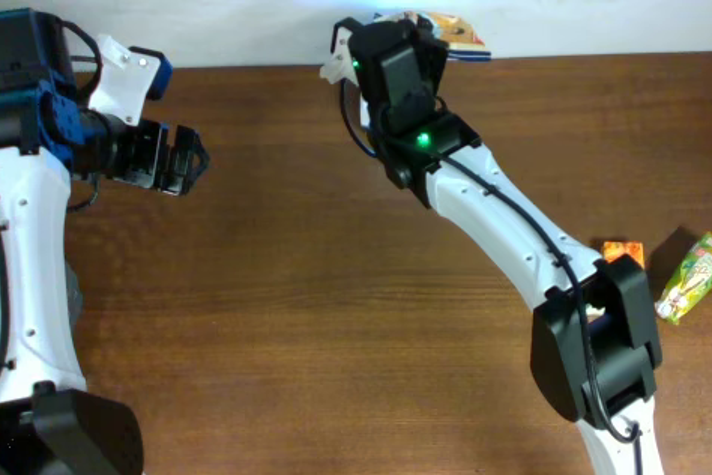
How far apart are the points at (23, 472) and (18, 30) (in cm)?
33.9
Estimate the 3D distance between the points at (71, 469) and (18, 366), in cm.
7.9
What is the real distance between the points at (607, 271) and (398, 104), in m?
0.261
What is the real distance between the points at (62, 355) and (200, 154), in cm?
32.0
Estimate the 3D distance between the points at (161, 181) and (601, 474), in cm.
50.7
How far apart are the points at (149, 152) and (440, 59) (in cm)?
32.4
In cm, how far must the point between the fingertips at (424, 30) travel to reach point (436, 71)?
10.3
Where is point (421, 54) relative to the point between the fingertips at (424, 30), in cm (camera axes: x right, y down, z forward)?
-0.8, 5.7, -8.6
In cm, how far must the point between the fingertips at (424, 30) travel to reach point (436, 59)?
10.6
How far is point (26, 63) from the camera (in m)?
0.543
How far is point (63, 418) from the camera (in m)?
0.421
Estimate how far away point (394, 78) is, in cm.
64.0
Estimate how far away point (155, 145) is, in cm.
65.4
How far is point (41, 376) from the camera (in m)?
0.431
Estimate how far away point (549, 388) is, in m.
0.588
